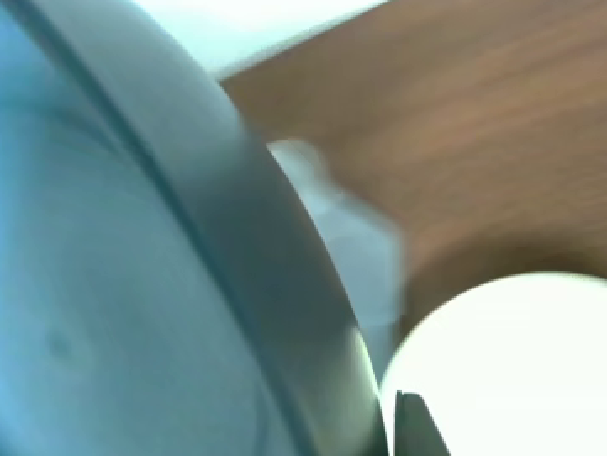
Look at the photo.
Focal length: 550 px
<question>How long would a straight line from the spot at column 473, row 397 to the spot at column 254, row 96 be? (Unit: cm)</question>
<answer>34 cm</answer>
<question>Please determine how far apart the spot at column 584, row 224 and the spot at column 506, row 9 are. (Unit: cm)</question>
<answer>17 cm</answer>
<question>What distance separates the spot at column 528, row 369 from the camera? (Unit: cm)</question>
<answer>33 cm</answer>
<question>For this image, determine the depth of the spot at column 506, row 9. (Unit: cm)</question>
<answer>39 cm</answer>
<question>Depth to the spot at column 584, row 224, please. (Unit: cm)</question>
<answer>33 cm</answer>
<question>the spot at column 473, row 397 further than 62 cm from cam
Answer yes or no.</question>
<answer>no</answer>
